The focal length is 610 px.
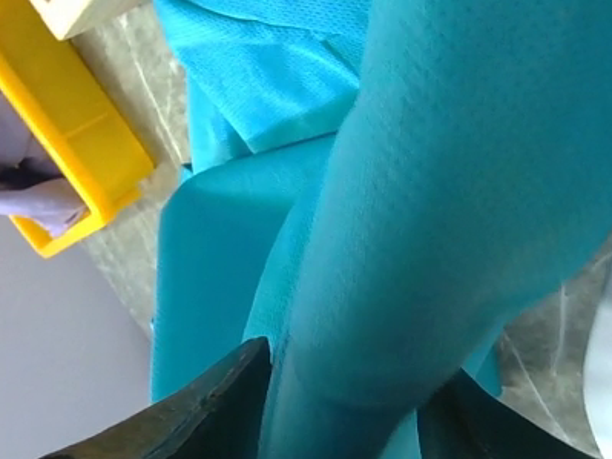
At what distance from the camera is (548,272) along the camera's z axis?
0.304 feet

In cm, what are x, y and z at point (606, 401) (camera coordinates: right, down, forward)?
(8.0, 4.6, 15.1)

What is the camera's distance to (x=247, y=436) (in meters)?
0.117

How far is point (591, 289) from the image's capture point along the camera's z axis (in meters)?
0.247

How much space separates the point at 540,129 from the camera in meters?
0.081

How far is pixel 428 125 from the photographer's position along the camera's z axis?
0.267 feet

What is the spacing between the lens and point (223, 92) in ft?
0.793

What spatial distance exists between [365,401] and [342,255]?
27mm

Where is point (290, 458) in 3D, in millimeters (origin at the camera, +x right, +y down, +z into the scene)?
(-3, 43, 111)

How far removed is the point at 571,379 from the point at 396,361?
22.8 cm

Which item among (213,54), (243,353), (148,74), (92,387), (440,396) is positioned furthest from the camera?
(92,387)

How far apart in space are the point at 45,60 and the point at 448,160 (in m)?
0.417

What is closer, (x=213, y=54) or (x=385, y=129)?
(x=385, y=129)

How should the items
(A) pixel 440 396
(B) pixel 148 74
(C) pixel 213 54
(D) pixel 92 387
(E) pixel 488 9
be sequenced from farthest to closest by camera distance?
(D) pixel 92 387 > (B) pixel 148 74 > (C) pixel 213 54 > (A) pixel 440 396 > (E) pixel 488 9

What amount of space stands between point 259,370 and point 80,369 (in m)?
0.732

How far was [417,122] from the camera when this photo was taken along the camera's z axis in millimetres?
82

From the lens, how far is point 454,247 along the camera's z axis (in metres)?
0.087

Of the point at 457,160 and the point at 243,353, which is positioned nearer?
the point at 457,160

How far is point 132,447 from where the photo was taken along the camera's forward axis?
80mm

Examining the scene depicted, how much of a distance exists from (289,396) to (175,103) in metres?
0.323

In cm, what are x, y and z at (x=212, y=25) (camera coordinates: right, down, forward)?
(-3.2, -7.1, 22.0)

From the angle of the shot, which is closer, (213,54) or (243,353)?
(243,353)

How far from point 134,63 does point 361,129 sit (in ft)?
1.165
